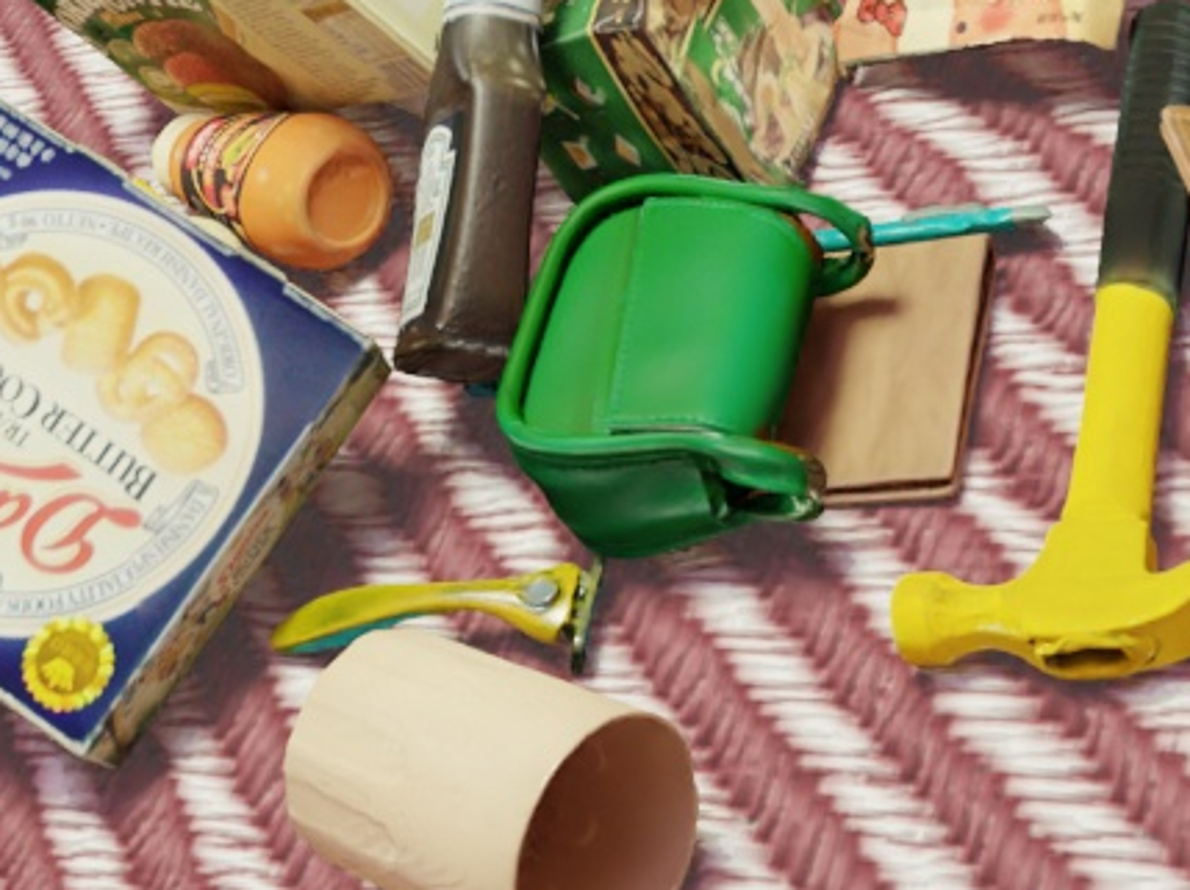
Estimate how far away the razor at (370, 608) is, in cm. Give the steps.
Opposite edges: (274, 629), (589, 644)
Real size across the view ~ 11.1 cm
Apparent size = sqrt((589 - 274)**2 + (644 - 629)**2) = 315 px
Focal length ~ 2550 px
Distance = focal length * real size / apparent size = 2550 * 11.1 / 315 = 89.9 cm
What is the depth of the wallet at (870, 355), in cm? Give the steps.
Opposite edges: (899, 246), (863, 505)
Real size across the view ~ 9.4 cm
Apparent size = sqrt((899 - 863)**2 + (505 - 246)**2) = 261 px
Distance = focal length * real size / apparent size = 2550 * 9.4 / 261 = 91.8 cm
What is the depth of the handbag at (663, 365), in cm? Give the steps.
Opposite edges: (663, 173), (663, 554)
Real size across the view ~ 13.4 cm
Apparent size = 554 - 173 = 381 px
Distance = focal length * real size / apparent size = 2550 * 13.4 / 381 = 89.7 cm
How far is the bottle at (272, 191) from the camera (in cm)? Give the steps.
Opposite edges: (150, 176), (393, 176)
Real size across the view ~ 10.7 cm
Apparent size = 393 - 150 = 243 px
Distance = focal length * real size / apparent size = 2550 * 10.7 / 243 = 112.3 cm
